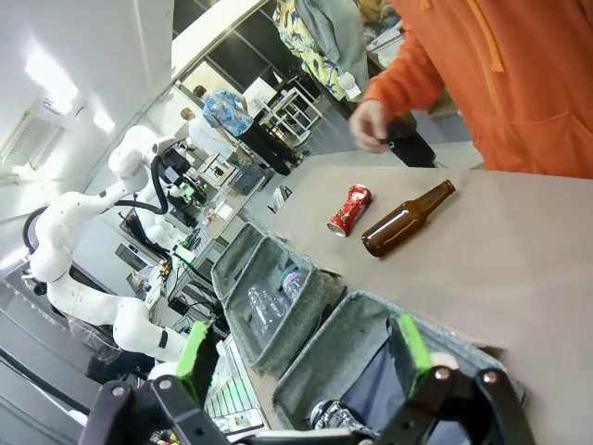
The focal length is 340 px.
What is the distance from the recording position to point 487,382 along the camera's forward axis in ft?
0.286

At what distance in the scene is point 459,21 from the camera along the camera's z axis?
0.347 m

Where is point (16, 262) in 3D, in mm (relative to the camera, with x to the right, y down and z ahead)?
(-3547, 417, 3150)

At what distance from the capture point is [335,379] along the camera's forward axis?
47.6 cm

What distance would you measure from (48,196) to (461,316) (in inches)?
177.26

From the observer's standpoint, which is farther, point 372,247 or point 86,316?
point 86,316

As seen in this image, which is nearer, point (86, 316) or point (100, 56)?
point (86, 316)

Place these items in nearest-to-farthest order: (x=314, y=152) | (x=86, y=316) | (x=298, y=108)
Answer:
(x=86, y=316), (x=314, y=152), (x=298, y=108)

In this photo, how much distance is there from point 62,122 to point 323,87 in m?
2.691

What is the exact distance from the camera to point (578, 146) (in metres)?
0.331

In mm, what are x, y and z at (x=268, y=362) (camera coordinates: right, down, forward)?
(-50, 228, 547)

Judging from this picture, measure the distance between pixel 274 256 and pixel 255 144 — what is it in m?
3.863

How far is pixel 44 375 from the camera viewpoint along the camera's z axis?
2269 millimetres

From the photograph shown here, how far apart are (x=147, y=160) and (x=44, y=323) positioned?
3.244m

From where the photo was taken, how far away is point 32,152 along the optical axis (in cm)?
236.8

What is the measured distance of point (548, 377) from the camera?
255mm

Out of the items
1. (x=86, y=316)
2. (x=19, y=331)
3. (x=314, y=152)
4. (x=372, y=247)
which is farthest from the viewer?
(x=314, y=152)

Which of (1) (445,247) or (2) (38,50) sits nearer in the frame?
(1) (445,247)

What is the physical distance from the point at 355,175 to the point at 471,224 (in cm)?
47.9

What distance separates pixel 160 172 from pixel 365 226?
0.593m

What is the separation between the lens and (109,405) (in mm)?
82

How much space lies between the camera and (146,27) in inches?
114.32

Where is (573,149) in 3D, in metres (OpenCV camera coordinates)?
(0.382, -0.111, 0.342)
